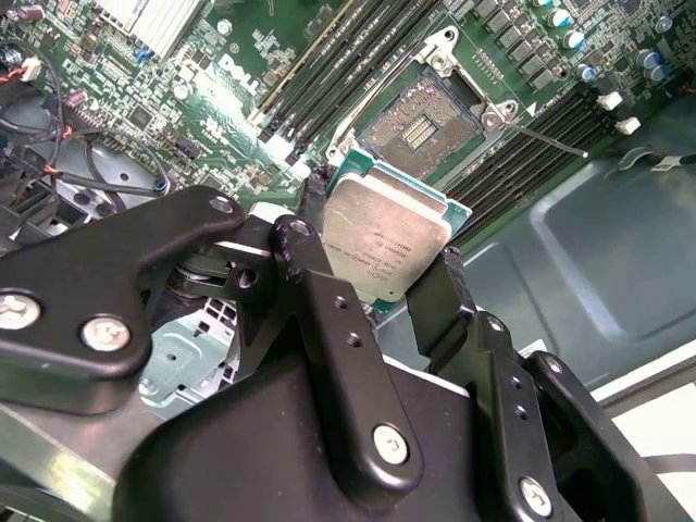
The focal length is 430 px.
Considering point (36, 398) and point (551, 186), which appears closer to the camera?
point (36, 398)

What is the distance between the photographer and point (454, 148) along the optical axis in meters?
0.27

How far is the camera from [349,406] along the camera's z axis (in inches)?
2.56

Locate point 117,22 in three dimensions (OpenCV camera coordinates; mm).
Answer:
(-126, -131, 235)

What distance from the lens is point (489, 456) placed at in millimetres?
74

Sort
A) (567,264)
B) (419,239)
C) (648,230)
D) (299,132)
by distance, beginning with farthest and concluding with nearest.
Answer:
1. (299,132)
2. (567,264)
3. (648,230)
4. (419,239)

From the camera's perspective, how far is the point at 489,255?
0.29 m

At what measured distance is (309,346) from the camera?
79 millimetres

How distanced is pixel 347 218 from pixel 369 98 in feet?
0.43

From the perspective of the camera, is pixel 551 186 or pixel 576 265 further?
pixel 551 186

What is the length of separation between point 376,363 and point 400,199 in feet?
0.26

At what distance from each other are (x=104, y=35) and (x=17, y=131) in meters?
0.08

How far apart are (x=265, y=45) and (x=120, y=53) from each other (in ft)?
0.28

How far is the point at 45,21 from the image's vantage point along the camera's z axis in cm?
23.8

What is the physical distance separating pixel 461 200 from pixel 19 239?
0.857 ft

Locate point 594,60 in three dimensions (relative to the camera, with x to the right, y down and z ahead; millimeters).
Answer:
(138, -111, 237)

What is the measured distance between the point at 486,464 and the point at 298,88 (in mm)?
230

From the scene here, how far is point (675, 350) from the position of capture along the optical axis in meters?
0.16

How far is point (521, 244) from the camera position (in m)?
0.28

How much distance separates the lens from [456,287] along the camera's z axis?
0.449 feet

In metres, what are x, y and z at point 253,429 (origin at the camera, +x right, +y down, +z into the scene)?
(-0.013, 0.025, 0.062)

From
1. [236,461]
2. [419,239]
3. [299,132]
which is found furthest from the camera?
[299,132]

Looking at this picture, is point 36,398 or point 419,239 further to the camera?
point 419,239
